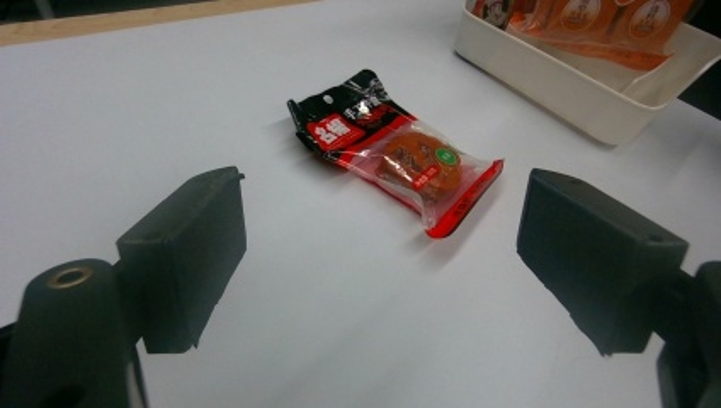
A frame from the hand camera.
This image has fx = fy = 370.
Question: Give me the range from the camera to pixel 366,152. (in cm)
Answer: 27 cm, roughly.

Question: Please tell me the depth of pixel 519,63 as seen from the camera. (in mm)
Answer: Close to 380 mm.

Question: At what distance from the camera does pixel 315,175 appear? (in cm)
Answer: Roughly 26 cm.

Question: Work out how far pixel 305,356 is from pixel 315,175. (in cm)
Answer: My estimate is 13 cm.

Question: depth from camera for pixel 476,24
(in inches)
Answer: Estimated at 15 in.

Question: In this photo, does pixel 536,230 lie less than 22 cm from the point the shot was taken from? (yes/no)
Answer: yes

